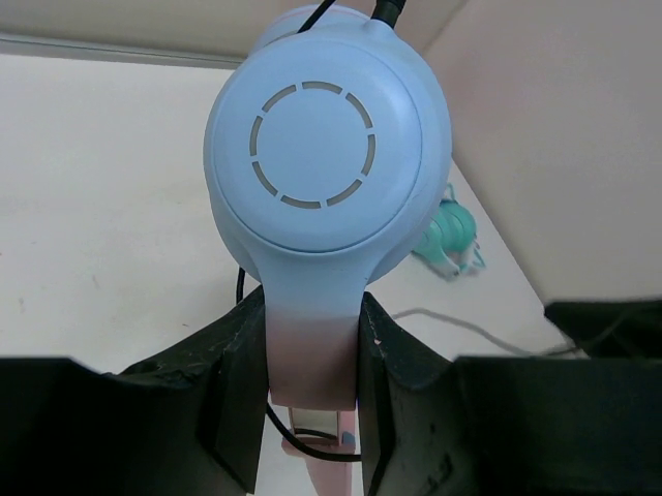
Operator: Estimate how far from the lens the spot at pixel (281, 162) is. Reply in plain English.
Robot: The distance from the camera to the spot at pixel (281, 162) is 106 millimeters.
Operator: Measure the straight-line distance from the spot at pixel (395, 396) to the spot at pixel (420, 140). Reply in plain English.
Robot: The distance separating the spot at pixel (395, 396) and the spot at pixel (420, 140) is roughly 68 millimeters.
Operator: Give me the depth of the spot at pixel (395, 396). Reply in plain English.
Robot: From the lens, the spot at pixel (395, 396) is about 63 millimeters away.
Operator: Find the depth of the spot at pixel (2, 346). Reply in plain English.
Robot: Seen from the camera, the spot at pixel (2, 346) lies at a depth of 354 millimeters.
